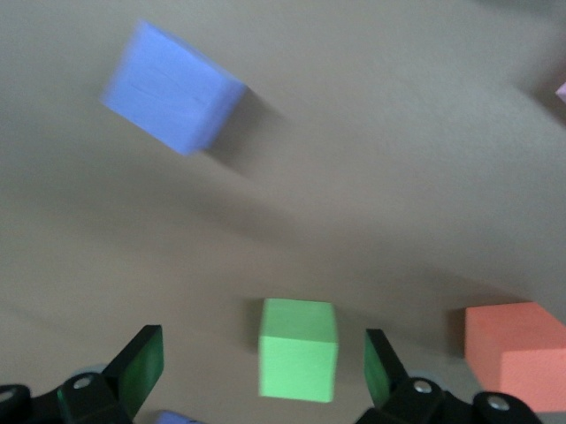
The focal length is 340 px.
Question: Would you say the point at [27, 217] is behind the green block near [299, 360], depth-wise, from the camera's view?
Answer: yes

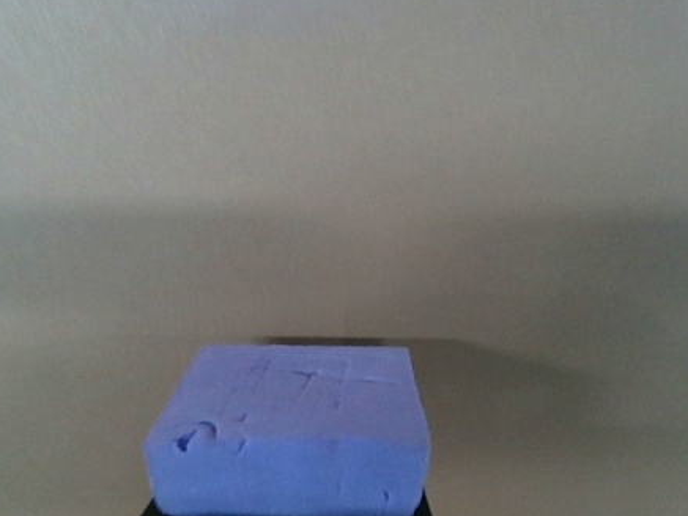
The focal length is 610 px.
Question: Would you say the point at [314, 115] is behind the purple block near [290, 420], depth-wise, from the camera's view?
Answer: yes

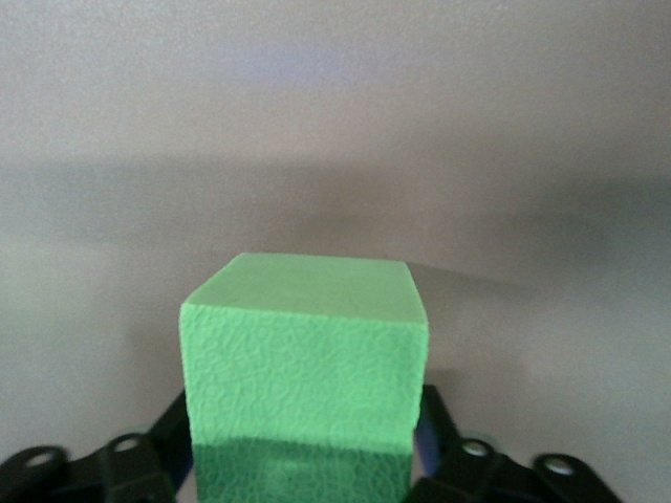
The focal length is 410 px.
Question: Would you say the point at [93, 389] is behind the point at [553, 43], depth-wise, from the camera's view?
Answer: yes

